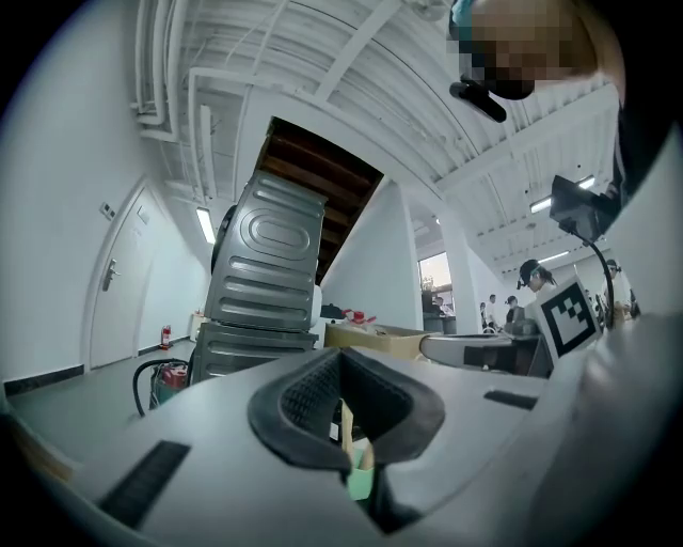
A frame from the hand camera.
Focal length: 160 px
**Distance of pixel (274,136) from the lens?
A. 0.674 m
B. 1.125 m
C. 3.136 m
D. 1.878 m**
B.

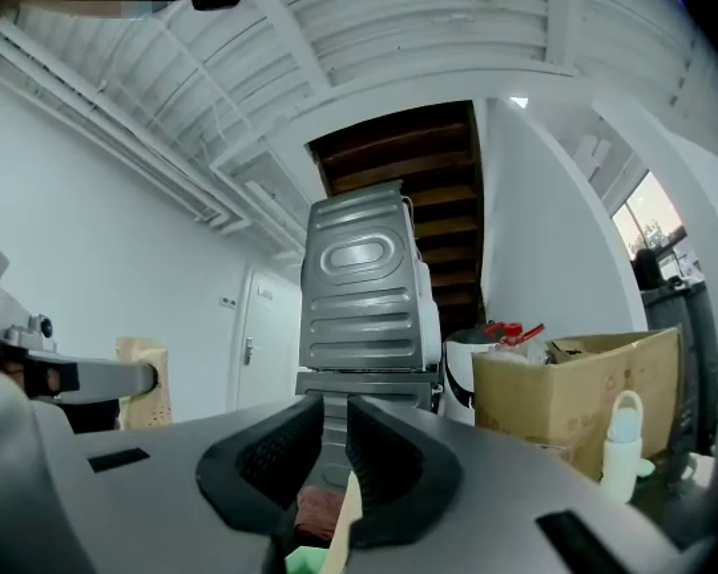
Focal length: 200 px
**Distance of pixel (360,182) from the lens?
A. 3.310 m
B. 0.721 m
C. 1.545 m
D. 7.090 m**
C.

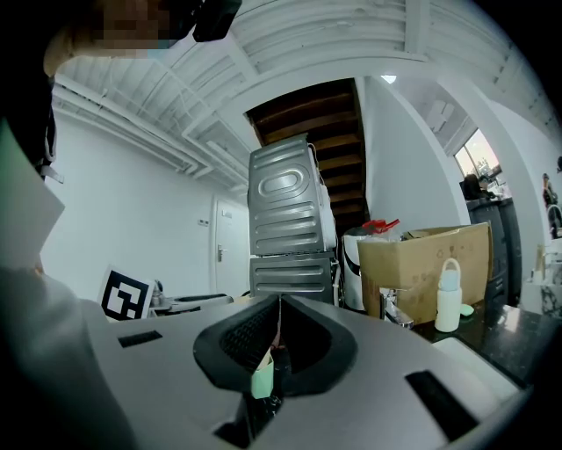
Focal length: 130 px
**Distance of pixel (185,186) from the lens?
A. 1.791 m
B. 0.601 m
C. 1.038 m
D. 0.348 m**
A.

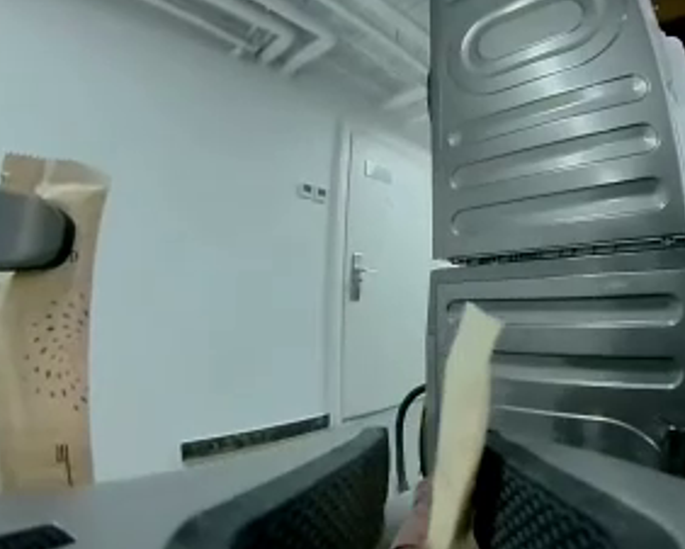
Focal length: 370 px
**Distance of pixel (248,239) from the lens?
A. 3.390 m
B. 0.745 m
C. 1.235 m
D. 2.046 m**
D.

